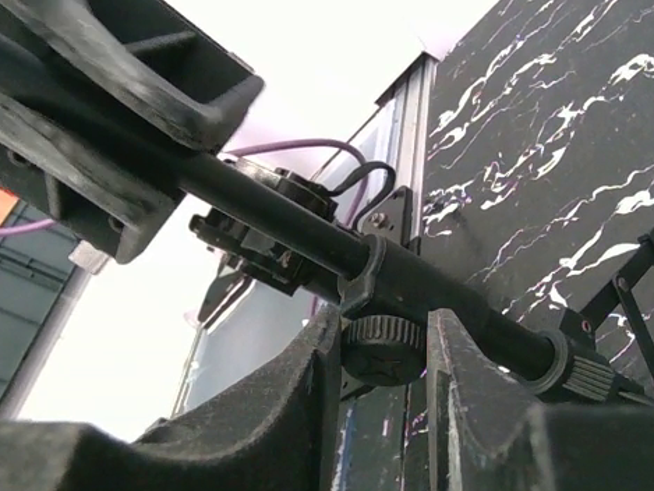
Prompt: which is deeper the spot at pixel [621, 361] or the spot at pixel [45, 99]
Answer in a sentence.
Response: The spot at pixel [621, 361], it's more distant.

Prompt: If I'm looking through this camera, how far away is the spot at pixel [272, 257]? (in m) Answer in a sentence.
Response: The spot at pixel [272, 257] sits about 0.439 m away.

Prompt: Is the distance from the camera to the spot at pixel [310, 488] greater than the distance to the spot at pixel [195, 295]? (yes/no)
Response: no

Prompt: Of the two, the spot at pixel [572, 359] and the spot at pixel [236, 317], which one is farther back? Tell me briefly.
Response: The spot at pixel [236, 317], I'd say.

